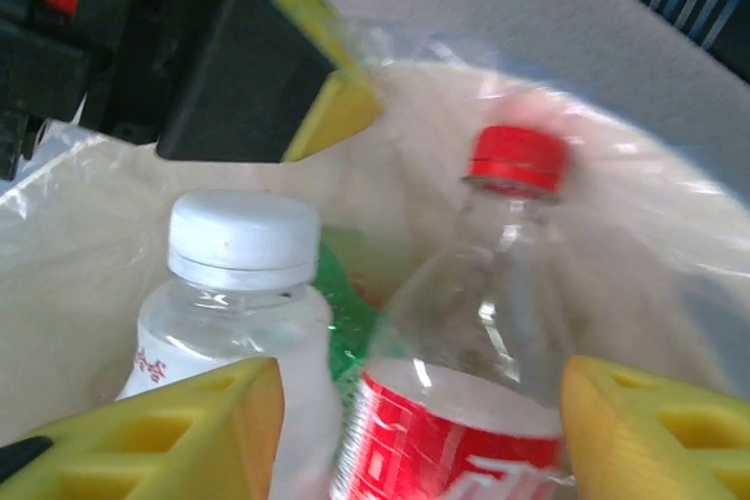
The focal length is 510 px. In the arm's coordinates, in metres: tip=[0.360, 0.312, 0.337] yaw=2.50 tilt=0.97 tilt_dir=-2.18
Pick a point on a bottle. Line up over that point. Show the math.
Bottle: pixel (240, 299)
Spot straight below the gripper: (430, 411)
Error right in the picture ~ -0.050 m
Error up in the picture ~ 0.026 m
Picture right, in the arm's axes = (cos(yaw), sin(yaw)) = (cos(2.50), sin(2.50)) = (-0.801, 0.598)
Picture up, in the arm's axes = (-sin(yaw), cos(yaw)) = (-0.598, -0.801)
Move = error right * picture right + error up * picture up = -0.050 * (-0.801, 0.598) + 0.026 * (-0.598, -0.801) = (0.025, -0.051) m
Target = tip + move = (0.360, 0.312) + (0.025, -0.051) = (0.385, 0.261) m
Length of the move = sqrt(0.025**2 + (-0.051)**2) = 0.057 m
Lined up before the move (within 0.02 m)? 0.057 >= 0.02, so no
